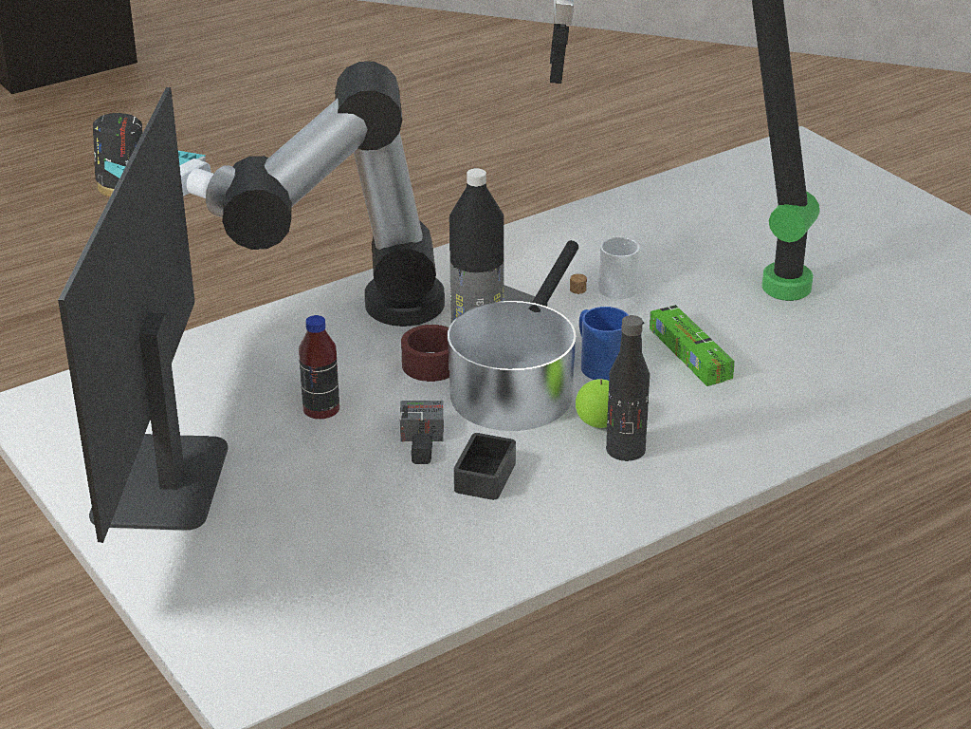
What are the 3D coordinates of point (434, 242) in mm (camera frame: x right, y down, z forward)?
(-143, -343, 4885)

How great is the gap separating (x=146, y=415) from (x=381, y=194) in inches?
23.29

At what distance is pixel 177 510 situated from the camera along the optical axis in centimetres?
250.6

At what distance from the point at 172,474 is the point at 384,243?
1.902 ft

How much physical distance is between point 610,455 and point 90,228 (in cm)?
273.0

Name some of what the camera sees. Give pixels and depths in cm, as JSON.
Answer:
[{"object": "tray", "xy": [485, 466], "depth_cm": 260.2}, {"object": "bottle", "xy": [628, 396], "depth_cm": 255.2}]

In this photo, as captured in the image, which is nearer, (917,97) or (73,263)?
(73,263)

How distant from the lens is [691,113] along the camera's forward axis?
5.579 m

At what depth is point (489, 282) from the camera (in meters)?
2.795

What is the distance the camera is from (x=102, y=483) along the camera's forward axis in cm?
224.3

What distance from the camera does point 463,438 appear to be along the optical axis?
2668 mm

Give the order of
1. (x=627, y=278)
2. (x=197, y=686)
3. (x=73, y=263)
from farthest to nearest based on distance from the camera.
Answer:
1. (x=73, y=263)
2. (x=627, y=278)
3. (x=197, y=686)

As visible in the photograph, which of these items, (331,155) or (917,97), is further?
(917,97)

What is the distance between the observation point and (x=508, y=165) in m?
5.278

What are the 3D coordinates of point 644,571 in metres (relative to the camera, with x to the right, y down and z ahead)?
(0.339, 0.442, 3.700)

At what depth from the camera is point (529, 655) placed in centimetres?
348.7

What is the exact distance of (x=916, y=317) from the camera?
2.955 meters

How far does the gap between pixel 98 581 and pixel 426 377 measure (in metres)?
0.649
